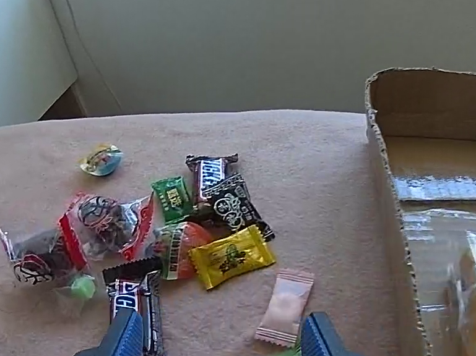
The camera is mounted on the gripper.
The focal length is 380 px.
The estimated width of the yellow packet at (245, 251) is 2.4 cm.
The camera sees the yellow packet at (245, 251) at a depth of 23.6 cm.
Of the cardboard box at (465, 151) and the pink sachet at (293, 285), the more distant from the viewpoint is the cardboard box.
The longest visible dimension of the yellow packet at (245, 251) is 4.7 cm.
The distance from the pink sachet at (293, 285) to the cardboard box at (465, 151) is 19.5 cm.
